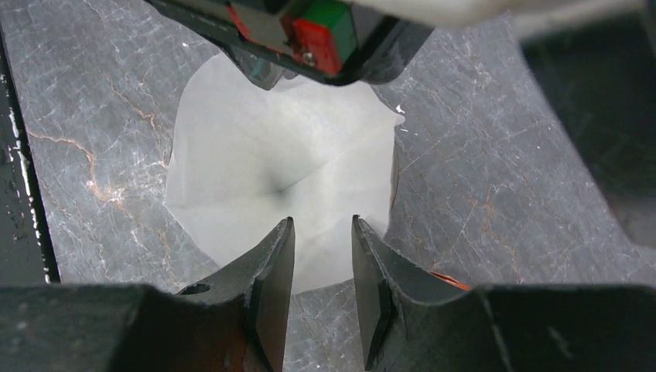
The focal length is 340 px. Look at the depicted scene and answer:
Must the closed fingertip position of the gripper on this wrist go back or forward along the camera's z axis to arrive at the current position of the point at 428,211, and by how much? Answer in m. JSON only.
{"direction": "forward", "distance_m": 0.183}

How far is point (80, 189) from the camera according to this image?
1.003ft

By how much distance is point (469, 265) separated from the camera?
328mm

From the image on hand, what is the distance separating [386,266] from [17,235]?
14.06 inches

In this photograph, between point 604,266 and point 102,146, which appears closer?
point 102,146

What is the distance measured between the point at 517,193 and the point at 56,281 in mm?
446

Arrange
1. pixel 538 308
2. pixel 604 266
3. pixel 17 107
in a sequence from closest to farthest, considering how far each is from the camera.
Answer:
pixel 538 308, pixel 17 107, pixel 604 266

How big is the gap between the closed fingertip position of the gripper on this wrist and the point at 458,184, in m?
0.23

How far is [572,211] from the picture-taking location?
13.62 inches

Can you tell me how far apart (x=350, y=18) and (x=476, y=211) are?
0.33 m

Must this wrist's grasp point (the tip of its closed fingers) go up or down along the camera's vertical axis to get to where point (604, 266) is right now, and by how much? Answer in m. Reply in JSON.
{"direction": "down", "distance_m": 0.065}

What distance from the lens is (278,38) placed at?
4.9 cm

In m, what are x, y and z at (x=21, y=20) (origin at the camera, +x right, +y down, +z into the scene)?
(-0.297, -0.162, 0.324)

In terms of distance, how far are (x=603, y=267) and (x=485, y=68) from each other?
240 mm

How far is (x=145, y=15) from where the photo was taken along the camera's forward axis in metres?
0.34

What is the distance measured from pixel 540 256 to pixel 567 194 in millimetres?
73

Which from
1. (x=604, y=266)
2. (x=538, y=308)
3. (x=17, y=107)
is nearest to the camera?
(x=538, y=308)

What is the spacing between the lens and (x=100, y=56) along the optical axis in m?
0.33

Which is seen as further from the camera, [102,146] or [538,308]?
[102,146]

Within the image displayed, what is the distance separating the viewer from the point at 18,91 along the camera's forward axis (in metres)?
0.31

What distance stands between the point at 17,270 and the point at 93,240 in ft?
0.21

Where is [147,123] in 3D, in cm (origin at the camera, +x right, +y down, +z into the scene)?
(-17.2, -6.1, 32.0)

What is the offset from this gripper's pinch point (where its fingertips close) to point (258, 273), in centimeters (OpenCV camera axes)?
(-1.6, 0.5, -6.5)

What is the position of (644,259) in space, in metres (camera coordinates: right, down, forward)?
(0.331, 0.075, 0.346)

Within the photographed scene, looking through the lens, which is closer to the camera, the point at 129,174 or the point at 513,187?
the point at 129,174

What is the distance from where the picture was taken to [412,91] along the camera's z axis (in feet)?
1.15

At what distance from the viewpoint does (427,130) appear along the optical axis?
1.130 ft
